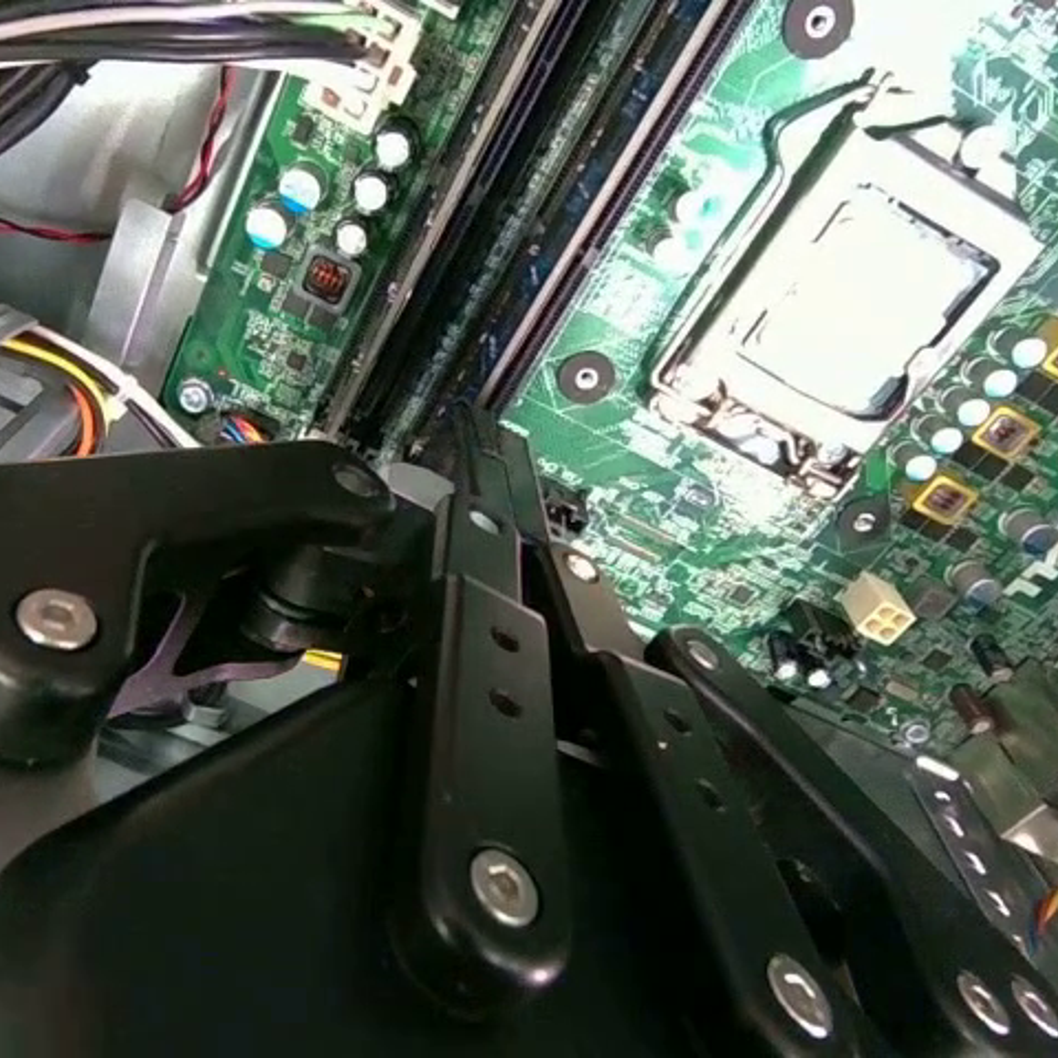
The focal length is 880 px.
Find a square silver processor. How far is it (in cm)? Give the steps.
Position in the image: (880, 247)
Edges: (737, 230), (957, 348)
Size in the image = √((957 − 737)² + (348 − 230)²) = 250 px
Actual size ≈ 5.1 cm
Distance from the camera = focal length × actual size / size in the image = 880 × 5.1 / 250 = 18.0 cm
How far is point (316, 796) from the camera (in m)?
0.073
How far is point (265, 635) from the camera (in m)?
0.115
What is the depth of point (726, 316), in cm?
17.4
